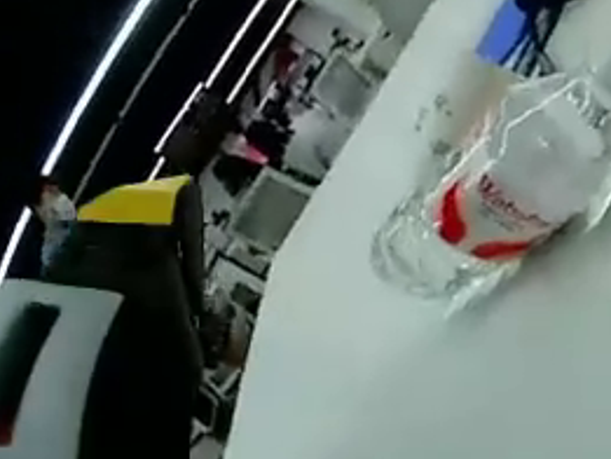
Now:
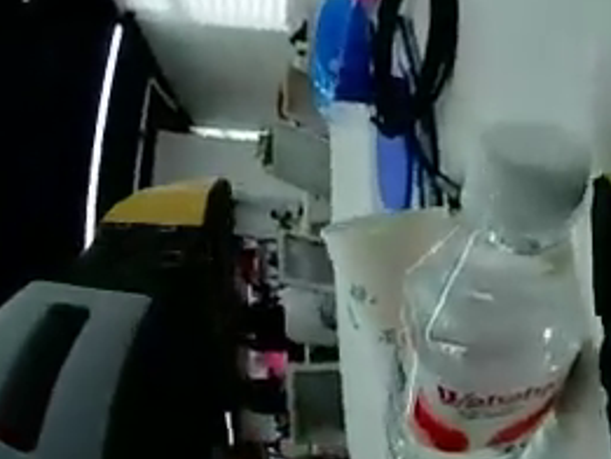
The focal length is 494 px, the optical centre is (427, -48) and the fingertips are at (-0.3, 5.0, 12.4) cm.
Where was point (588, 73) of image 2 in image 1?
out of view
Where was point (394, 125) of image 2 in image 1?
[524, 3]
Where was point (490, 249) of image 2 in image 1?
[570, 106]
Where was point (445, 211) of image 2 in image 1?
[536, 79]
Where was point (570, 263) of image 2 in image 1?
out of view
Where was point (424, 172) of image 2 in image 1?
[531, 46]
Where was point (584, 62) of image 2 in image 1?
out of view
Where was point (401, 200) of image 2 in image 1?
[498, 57]
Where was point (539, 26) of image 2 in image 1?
out of view
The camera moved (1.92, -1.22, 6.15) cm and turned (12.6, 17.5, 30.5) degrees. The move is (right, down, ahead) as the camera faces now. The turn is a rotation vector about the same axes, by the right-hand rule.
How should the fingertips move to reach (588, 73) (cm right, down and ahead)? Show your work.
Same point in image 1: out of view, so can't triangulate
Depth by eye ≈ 15.7 cm
Right of the camera ≈ 5.4 cm
Down from the camera ≈ 4.1 cm
Offset = (right, down, depth) − fingertips = (5.4, 4.1, 15.7) − (-0.3, 5.0, 12.4) = (5.7, -0.9, 3.3) cm
Between the fingers? no
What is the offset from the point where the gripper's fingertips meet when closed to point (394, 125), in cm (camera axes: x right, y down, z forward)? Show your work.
Same point in image 1: (524, 3)
Lens distortion: too large to triangulate
Depth by eye ≈ 33.7 cm
Right of the camera ≈ -2.3 cm
Down from the camera ≈ 12.3 cm
Offset = (right, down, depth) − fingertips = (-2.3, 12.3, 33.7) − (-0.3, 5.0, 12.4) = (-2.0, 7.3, 21.3) cm
Between the fingers? no
